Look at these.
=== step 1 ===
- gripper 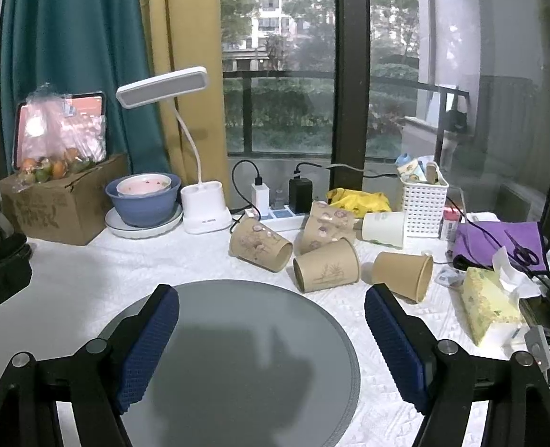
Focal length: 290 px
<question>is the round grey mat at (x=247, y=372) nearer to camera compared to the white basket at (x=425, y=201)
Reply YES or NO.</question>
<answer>YES</answer>
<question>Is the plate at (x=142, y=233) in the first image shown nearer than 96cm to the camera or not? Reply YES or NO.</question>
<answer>YES</answer>
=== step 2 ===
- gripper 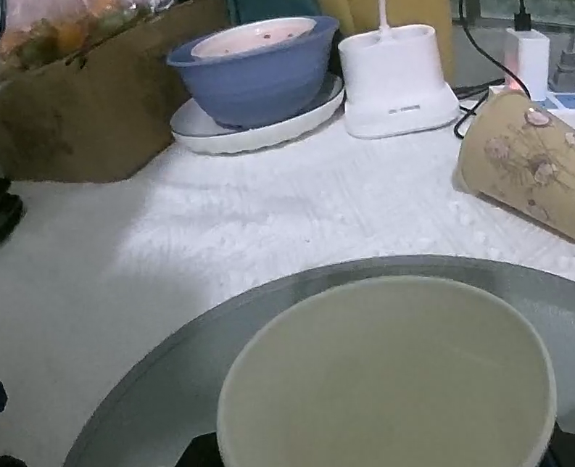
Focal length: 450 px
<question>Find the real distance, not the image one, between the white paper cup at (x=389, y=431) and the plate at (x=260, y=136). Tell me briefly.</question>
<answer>About 30.7cm apart.</answer>
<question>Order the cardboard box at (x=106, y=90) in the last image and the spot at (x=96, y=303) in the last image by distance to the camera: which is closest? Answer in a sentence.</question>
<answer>The spot at (x=96, y=303) in the last image is in front.</answer>
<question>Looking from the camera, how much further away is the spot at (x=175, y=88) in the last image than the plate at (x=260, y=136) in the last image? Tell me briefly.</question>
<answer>7.2cm farther.</answer>
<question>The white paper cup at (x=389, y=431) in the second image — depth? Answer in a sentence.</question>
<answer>The white paper cup at (x=389, y=431) in the second image sits about 10.6cm away.</answer>
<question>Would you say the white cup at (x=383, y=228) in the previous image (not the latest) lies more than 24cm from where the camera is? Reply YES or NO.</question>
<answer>YES</answer>
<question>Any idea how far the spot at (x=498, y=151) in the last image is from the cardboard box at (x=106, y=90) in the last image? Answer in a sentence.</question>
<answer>The distance is about 32.9cm.</answer>
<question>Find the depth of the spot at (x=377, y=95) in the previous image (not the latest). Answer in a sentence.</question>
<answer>It's 61.9cm away.</answer>
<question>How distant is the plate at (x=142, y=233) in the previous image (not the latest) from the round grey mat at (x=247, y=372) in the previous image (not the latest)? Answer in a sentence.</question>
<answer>I'd say 36.3cm.</answer>
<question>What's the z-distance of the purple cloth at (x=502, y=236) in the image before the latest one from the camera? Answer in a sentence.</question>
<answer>That's 44.6cm.</answer>
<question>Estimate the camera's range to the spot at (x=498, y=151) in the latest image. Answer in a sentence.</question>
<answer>It's 22.5cm away.</answer>
